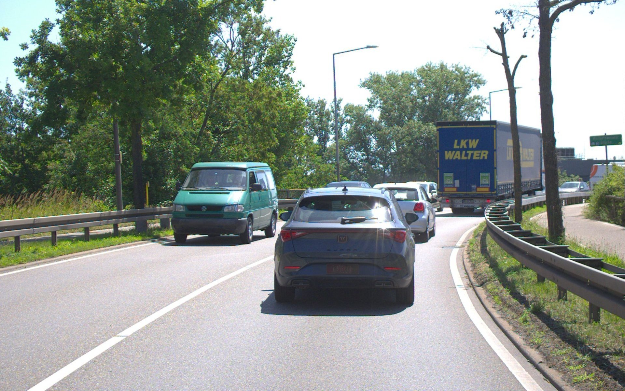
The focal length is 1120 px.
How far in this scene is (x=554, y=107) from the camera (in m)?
17.9

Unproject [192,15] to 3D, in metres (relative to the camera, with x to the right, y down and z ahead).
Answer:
(-3.21, -4.76, 30.45)

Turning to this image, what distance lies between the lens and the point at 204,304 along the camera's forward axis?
13768mm

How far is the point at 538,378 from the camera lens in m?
8.80

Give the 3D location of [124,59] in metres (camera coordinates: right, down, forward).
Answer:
(-4.90, -3.44, 29.37)

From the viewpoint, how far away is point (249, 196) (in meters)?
26.7

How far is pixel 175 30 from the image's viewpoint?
29.7 m

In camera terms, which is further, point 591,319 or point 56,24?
point 56,24

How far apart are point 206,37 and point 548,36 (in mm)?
15127

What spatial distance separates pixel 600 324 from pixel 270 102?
3551 centimetres

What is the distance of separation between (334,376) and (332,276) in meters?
3.93

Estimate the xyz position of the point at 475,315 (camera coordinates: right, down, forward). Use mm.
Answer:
(1898, 1419, 12862)

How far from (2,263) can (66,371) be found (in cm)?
991

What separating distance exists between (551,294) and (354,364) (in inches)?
183

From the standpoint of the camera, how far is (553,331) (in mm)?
10465

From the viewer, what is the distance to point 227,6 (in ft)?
102

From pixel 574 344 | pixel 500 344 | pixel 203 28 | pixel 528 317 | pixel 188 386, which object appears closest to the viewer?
pixel 188 386

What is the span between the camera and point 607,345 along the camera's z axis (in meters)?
9.45

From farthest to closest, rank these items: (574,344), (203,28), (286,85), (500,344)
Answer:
(286,85) > (203,28) > (500,344) > (574,344)

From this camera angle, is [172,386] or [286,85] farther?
[286,85]

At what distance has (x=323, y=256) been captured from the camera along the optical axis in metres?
12.7

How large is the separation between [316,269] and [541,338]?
319 cm
